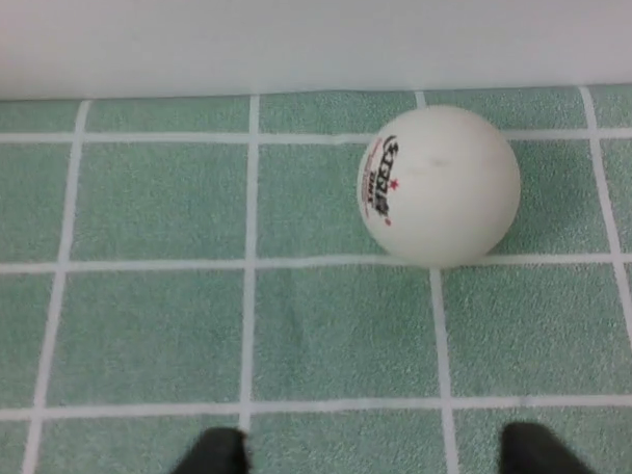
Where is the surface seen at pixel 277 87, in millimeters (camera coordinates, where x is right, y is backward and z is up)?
(-11, -273, 43)

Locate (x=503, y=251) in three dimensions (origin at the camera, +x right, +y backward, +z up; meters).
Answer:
(0.048, -0.241, -0.004)

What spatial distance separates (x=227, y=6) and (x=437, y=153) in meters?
0.074

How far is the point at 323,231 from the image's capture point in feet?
0.798

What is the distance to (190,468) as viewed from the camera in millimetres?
103

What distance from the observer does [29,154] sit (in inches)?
10.01

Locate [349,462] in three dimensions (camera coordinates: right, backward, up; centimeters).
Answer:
(0.8, -21.0, -5.0)

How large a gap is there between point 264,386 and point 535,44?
125 mm

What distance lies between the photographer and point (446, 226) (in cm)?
21.6

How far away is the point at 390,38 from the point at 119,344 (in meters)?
0.111

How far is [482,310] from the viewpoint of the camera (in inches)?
9.12

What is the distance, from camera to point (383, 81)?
0.274 meters

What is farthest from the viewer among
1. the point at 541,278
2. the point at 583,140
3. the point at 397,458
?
the point at 583,140

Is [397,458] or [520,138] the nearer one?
[397,458]

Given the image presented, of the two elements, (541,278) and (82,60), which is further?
(82,60)

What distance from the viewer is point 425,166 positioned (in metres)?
0.214

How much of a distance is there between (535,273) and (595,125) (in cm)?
5.3

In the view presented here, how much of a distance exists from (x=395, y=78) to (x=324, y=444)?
0.113m

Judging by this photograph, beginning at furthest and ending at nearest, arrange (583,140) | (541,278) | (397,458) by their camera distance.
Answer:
1. (583,140)
2. (541,278)
3. (397,458)

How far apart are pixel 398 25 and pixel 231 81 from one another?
0.165 feet

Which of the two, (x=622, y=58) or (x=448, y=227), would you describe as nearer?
(x=448, y=227)

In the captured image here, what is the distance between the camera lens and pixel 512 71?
0.900 ft

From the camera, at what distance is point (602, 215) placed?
0.813ft
